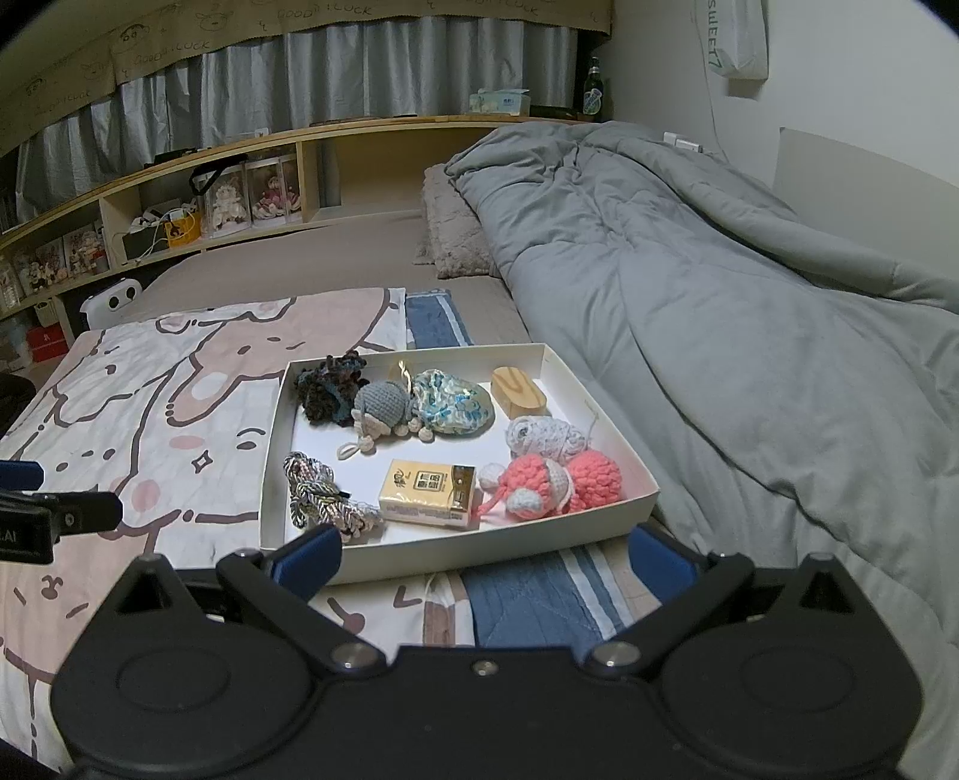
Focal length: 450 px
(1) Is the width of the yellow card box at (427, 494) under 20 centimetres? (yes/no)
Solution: yes
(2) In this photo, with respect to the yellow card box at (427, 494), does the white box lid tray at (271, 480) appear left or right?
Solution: left
